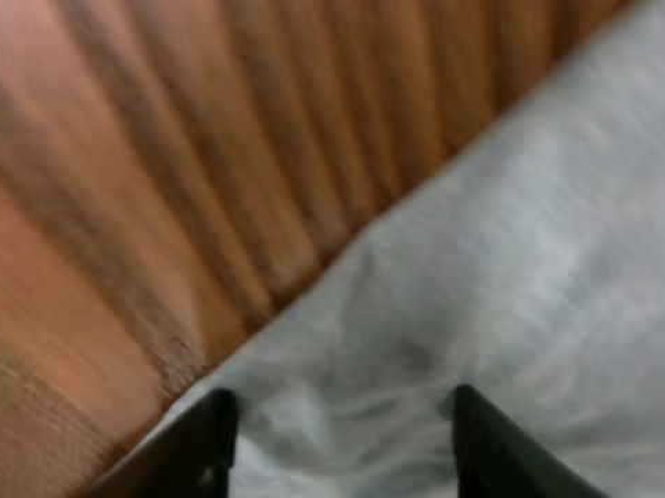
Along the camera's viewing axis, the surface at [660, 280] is 7.8 cm out.
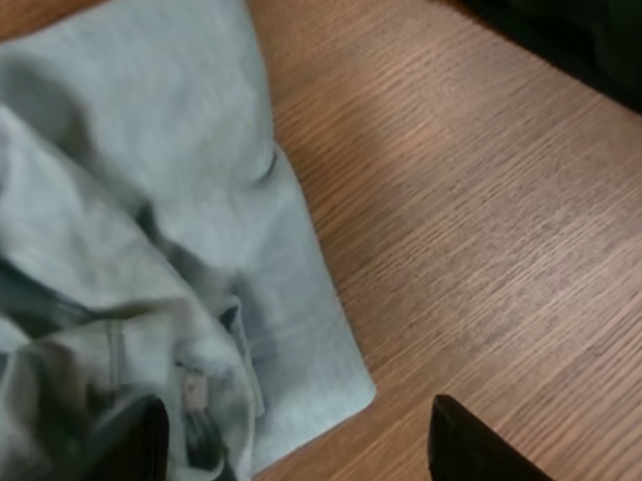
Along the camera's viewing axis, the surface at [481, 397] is 22.4 cm out.
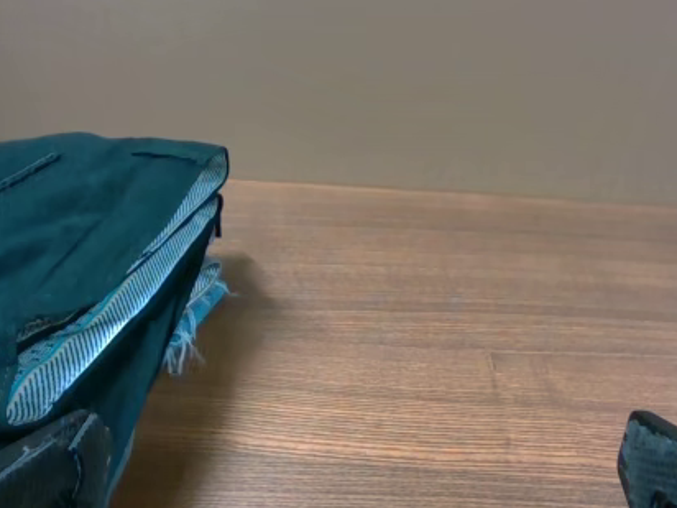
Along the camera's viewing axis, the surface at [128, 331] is 25.7 cm out.
